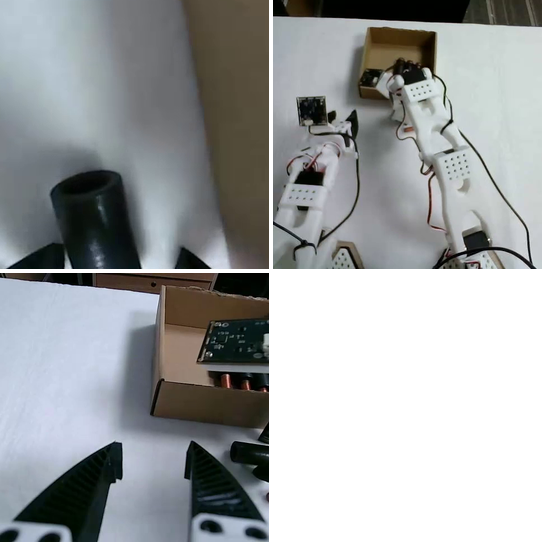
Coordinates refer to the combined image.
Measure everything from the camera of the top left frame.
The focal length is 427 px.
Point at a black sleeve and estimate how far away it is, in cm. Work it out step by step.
Location: (100, 240)
Edges: (67, 252), (133, 236)
Size in pixels = √((133 − 67)² + (252 − 236)²) = 68 px
Real size ≈ 1.9 cm
Depth = focal length × real size ÷ size in pixels = 427 × 1.9 ÷ 68 = 11.9 cm
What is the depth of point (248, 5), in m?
0.08
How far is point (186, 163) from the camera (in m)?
0.12
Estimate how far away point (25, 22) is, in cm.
10.4
